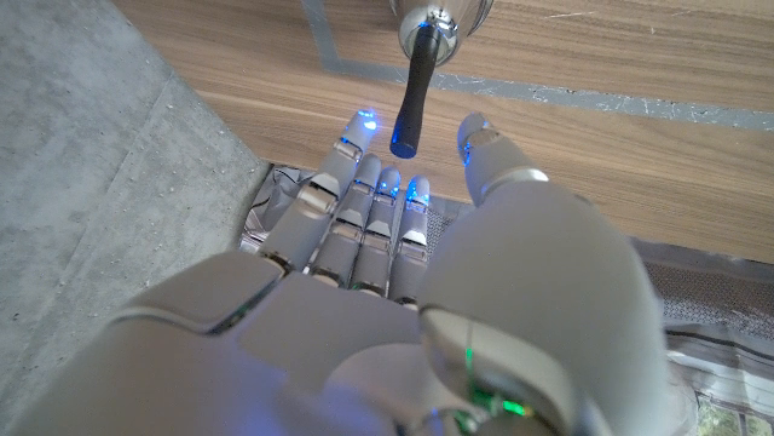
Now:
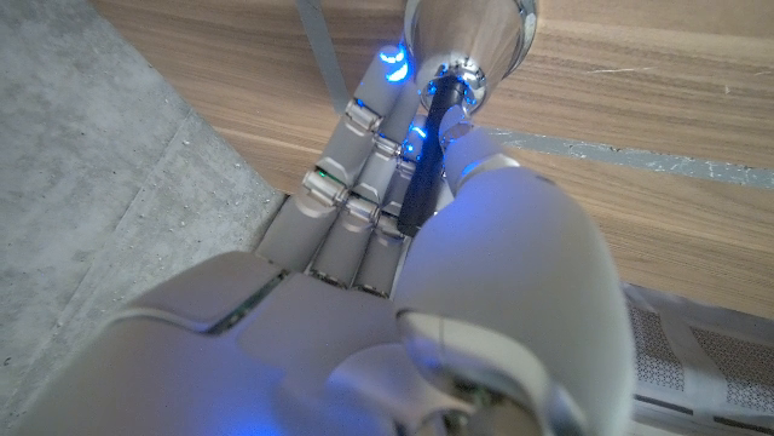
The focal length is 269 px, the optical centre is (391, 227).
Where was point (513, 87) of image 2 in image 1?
[484, 34]
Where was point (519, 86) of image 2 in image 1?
[489, 33]
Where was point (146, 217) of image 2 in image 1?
[137, 181]
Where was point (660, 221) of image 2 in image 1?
[611, 160]
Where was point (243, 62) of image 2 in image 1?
[230, 16]
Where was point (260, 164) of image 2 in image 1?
[245, 130]
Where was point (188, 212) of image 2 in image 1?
[176, 178]
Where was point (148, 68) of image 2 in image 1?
[127, 26]
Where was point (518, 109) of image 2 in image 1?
[489, 56]
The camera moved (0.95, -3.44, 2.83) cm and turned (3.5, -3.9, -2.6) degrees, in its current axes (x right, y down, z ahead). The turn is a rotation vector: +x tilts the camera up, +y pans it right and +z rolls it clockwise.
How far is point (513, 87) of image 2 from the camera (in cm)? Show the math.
In image 1: (484, 34)
Lens distortion: small, but non-square pixels can throw off triangulation
Depth ≈ 18.6 cm
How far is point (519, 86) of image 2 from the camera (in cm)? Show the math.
In image 1: (489, 33)
Lens distortion: small, but non-square pixels can throw off triangulation
Depth ≈ 18.4 cm
